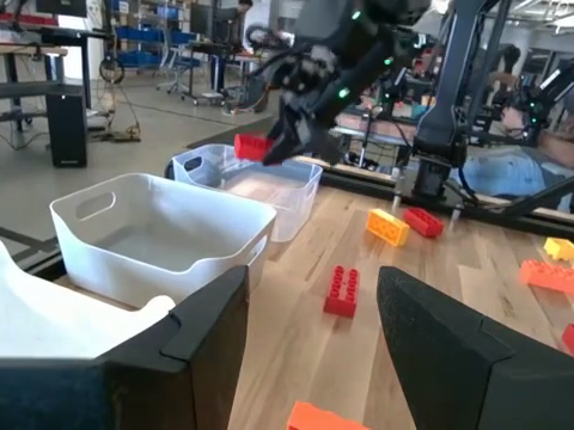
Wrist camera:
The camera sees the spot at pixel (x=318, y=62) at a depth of 17.0 inches.
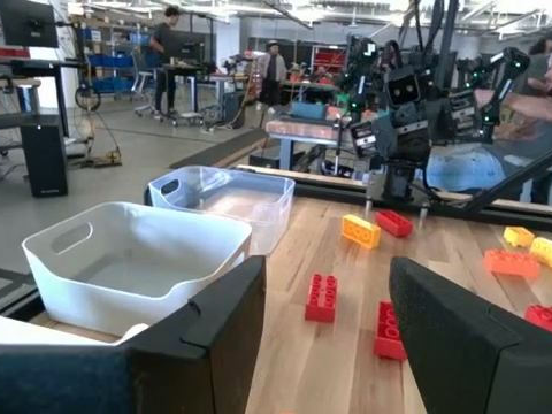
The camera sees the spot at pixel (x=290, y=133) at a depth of 71.9 inches.
